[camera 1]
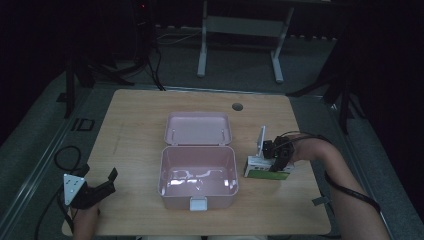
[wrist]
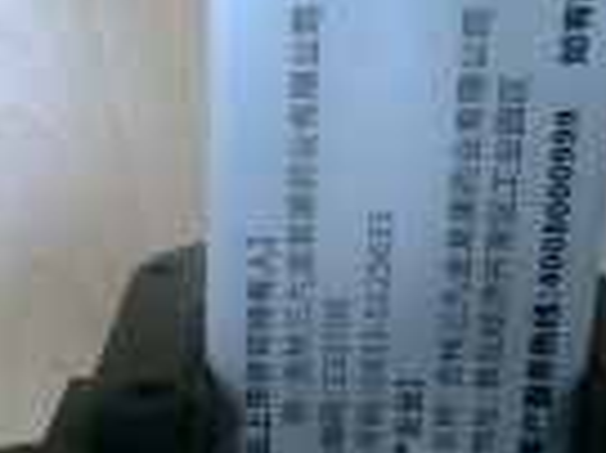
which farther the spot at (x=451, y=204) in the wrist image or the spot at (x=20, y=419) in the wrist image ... spot at (x=20, y=419) in the wrist image
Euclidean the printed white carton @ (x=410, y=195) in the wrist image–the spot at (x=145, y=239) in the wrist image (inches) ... 4.8
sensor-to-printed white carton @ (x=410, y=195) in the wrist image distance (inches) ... 2.9
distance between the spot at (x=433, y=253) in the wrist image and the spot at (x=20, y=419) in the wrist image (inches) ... 5.8
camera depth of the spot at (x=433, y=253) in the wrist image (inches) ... 3.0
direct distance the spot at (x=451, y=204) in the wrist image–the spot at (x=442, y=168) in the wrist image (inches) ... 0.1
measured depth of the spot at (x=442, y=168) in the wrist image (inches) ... 2.9
